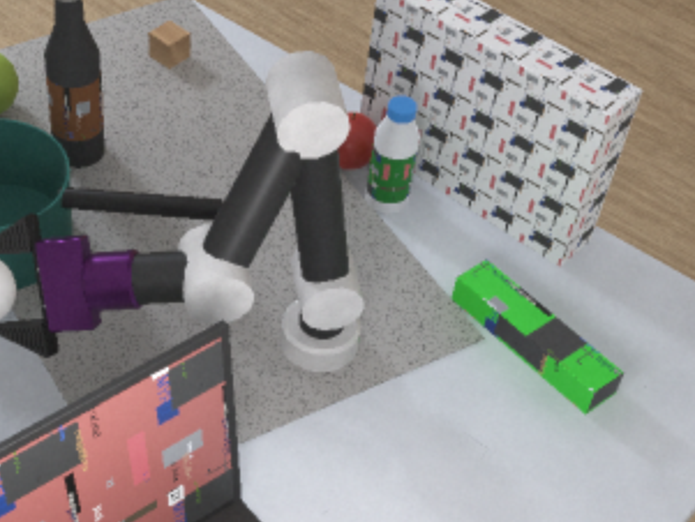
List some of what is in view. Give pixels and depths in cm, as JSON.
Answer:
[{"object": "bottle", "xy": [75, 77], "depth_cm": 139.4}]

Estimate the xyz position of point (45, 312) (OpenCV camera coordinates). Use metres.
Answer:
(-0.276, 0.047, 1.181)

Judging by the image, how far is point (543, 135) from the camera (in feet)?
4.499

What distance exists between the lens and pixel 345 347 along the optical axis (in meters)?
1.299

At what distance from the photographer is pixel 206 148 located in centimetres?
152.9

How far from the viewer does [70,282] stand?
45.84 inches

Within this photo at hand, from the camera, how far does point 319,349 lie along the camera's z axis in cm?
129.1

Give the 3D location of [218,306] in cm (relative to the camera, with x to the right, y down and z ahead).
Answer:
(-11.2, 3.9, 113.8)

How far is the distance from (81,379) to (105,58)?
508mm

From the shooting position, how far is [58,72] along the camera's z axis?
4.564 ft

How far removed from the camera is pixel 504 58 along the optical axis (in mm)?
1354

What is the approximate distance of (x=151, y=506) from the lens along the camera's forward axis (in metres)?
1.102
